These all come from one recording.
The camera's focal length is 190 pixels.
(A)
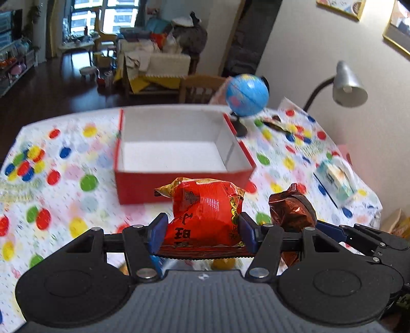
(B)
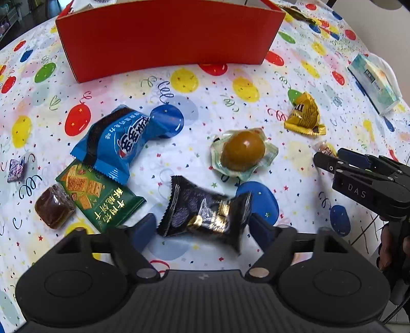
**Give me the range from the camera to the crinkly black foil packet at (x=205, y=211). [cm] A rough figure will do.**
15 cm

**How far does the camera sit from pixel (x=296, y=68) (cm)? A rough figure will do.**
29 cm

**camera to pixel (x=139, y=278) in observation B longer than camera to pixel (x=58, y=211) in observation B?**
Nope

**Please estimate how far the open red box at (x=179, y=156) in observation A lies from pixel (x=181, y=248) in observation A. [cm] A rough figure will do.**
38 cm

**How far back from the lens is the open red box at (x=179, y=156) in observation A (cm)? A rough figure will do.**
51 cm

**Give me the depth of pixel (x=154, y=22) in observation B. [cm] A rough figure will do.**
15 cm

